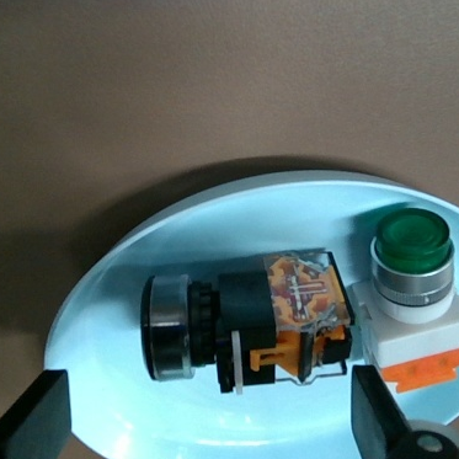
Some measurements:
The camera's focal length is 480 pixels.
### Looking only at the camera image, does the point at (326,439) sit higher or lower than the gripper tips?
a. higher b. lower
b

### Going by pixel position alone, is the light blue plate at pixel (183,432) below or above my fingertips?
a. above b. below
b

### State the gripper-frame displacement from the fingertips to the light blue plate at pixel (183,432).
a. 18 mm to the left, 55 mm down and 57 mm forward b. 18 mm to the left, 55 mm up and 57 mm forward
a

